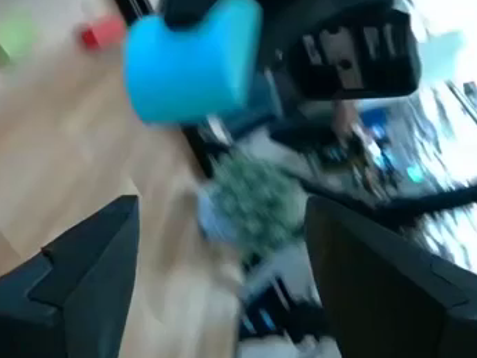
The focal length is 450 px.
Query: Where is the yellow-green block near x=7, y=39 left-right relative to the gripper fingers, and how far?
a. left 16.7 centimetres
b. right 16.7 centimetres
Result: a. left 16.7 centimetres
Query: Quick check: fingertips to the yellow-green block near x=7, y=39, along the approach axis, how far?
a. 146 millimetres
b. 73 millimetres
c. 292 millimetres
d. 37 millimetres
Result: c. 292 millimetres
